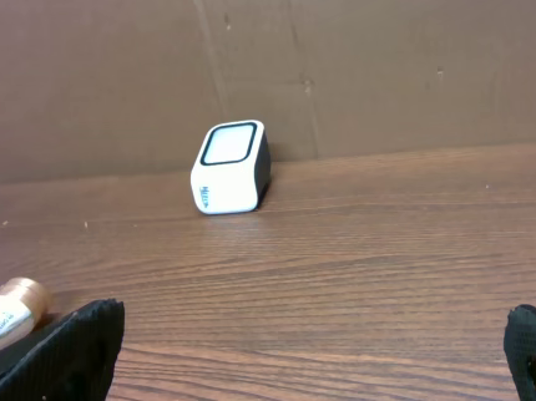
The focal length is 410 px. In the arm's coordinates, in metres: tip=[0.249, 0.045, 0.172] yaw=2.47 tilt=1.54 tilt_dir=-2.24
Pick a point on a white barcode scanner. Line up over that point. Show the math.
White barcode scanner: pixel (231, 174)
Where the gripper would land: below the picture
Gap right in the picture ≈ -0.134 m
Gap up in the picture ≈ 0.393 m
Picture right, in the arm's axes = (cos(yaw), sin(yaw)) = (cos(2.47), sin(2.47)) = (-0.783, 0.622)
Picture up, in the arm's axes = (-sin(yaw), cos(yaw)) = (-0.622, -0.783)
Move = gap right * picture right + gap up * picture up = -0.134 * (-0.783, 0.622) + 0.393 * (-0.622, -0.783) = (-0.140, -0.391) m
Goal = tip + move = (0.249, 0.045) + (-0.140, -0.391) = (0.109, -0.346) m
Length of the move = sqrt((-0.140)^2 + (-0.391)^2) = 0.415 m
Already lined up (within 0.02 m)? 0.415 >= 0.02, so no
